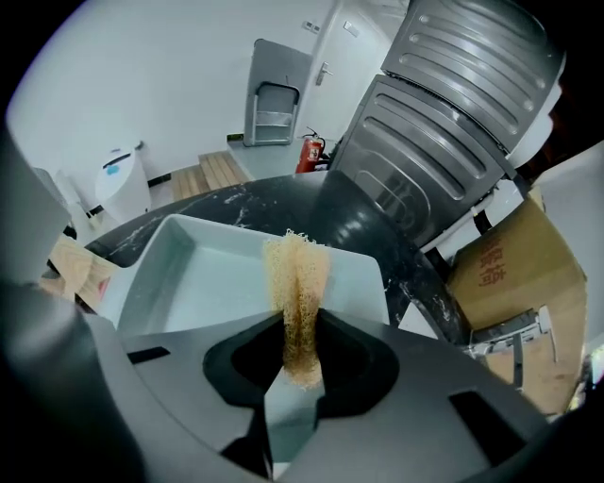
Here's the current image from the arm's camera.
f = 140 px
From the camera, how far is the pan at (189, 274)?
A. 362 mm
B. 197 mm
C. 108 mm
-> C
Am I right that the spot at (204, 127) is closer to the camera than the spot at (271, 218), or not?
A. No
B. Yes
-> A
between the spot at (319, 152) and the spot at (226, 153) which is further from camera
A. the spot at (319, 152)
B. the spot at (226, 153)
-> B
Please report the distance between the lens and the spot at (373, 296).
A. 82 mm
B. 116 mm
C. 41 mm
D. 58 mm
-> B
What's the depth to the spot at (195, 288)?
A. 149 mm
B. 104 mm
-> B
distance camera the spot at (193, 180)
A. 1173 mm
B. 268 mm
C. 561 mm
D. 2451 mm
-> A
